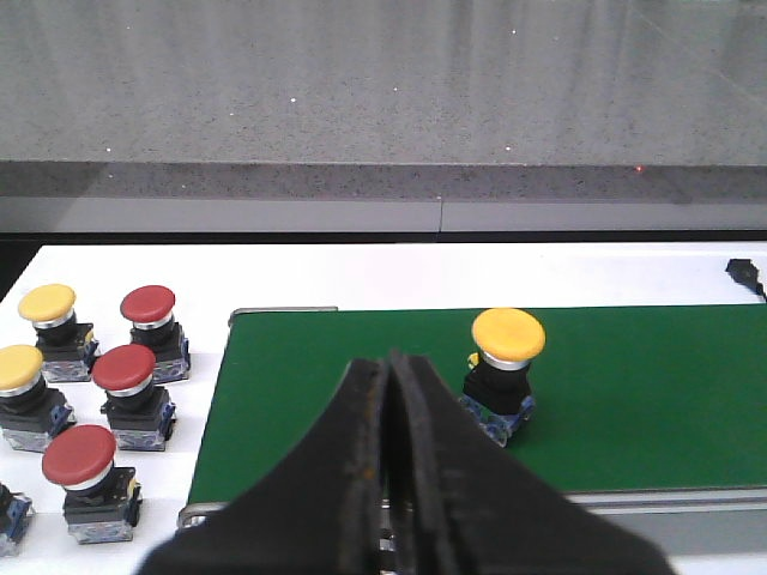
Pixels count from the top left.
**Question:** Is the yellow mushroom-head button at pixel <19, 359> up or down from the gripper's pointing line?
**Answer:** Move the gripper down.

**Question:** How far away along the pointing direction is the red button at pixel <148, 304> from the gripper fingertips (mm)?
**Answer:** Roughly 298 mm.

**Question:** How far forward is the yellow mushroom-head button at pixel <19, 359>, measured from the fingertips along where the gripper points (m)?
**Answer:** I'd say 0.246 m.

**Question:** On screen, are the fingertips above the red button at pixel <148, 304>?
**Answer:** No.

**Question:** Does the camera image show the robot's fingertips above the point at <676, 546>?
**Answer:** Yes.

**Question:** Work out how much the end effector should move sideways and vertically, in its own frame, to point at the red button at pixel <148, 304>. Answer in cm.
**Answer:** Shift 16.7 cm left and 10.8 cm down.

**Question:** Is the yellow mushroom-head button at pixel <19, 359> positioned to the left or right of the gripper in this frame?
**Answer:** Left for the yellow mushroom-head button at pixel <19, 359>.

